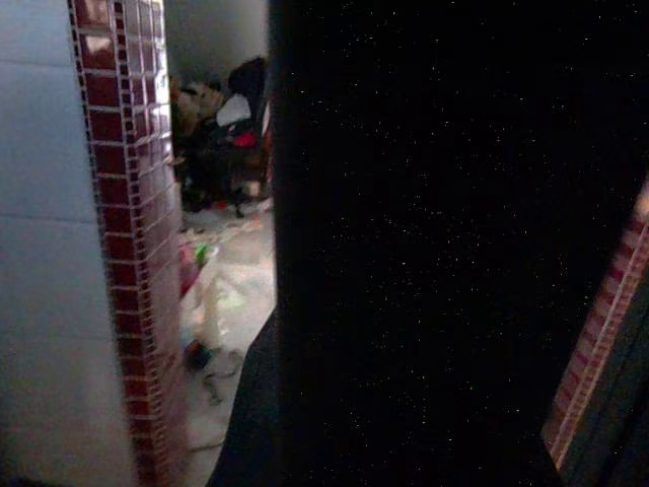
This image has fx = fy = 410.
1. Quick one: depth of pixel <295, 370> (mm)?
62 millimetres
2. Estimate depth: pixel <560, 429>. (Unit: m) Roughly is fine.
0.89 metres
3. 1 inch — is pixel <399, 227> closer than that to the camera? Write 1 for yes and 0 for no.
0
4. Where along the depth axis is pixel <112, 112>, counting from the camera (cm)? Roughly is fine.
58 centimetres
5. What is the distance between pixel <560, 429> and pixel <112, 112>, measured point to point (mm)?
1034 millimetres
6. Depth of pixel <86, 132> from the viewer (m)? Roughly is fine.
0.60 metres
